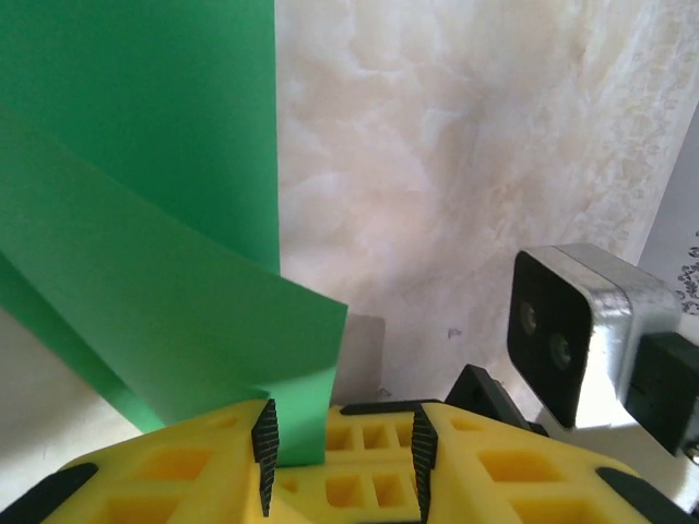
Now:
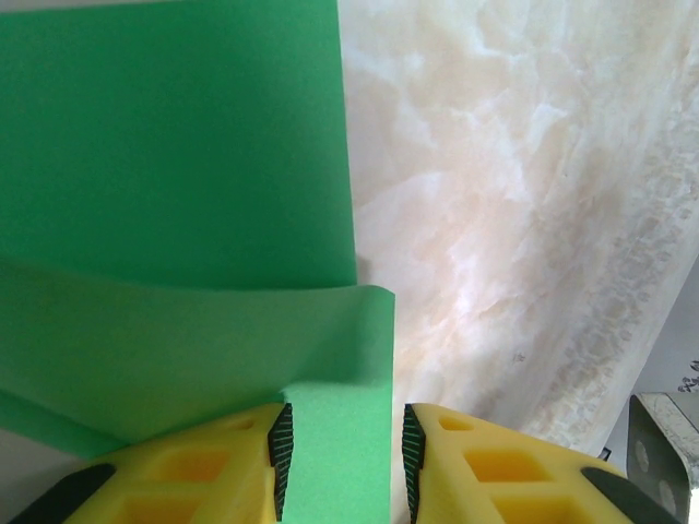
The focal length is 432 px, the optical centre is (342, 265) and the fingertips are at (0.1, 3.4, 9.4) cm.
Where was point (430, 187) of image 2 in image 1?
[328, 186]
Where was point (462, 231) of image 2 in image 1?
[369, 221]
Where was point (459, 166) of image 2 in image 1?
[354, 166]
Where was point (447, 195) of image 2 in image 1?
[346, 192]
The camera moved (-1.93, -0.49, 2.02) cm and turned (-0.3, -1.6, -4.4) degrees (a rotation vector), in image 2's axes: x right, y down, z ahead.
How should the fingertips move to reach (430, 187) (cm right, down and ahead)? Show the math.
In image 1: (328, 186)
Lens distortion: small
With the camera's turn undone = (328, 186) rotated by (0.3, 1.6, 4.4) degrees = (346, 183)
Disparity in x = 346 - 430 = -84 px
Pixels from centre = 346 - 342 = 4 px
Depth = (focal length · move right - pixels from centre · move ahead) / disparity = (432 · (-1.93) - 4 · 2.02) / (-84) = (-833.76 - 8.08) / (-84) = -841.84 / (-84) = 10.0 cm
Right of the camera = (x - centre x) · depth / focal length = (430 - 342) · 10.0 / 432 = 2.0 cm
Down from the camera = (y - centre y) · depth / focal length = (187 - 265) · 10.0 / 432 = -1.8 cm
From the fingertips = (right, down, depth) - fingertips = (2.0, -1.8, 10.0) - (0.1, 3.4, 9.4) = (1.9, -5.2, 0.6) cm
Would closing now pinch that exact spot? no
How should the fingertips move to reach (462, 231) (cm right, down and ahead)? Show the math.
In image 1: (369, 221)
Lens distortion: small
With the camera's turn undone = (369, 221) rotated by (0.3, 1.6, 4.4) degrees = (385, 221)
Disparity in x = 385 - 462 = -77 px
Pixels from centre = 385 - 342 = 43 px
Depth = (focal length · move right - pixels from centre · move ahead) / disparity = (432 · (-1.93) - 43 · 2.02) / (-77) = (-833.76 - 86.86) / (-77) = -920.62 / (-77) = 12.0 cm
Right of the camera = (x - centre x) · depth / focal length = (462 - 342) · 12.0 / 432 = 3.3 cm
Down from the camera = (y - centre y) · depth / focal length = (231 - 265) · 12.0 / 432 = -0.9 cm
From the fingertips = (right, down, depth) - fingertips = (3.3, -0.9, 12.0) - (0.1, 3.4, 9.4) = (3.2, -4.3, 2.6) cm
Would closing now pinch that exact spot? no
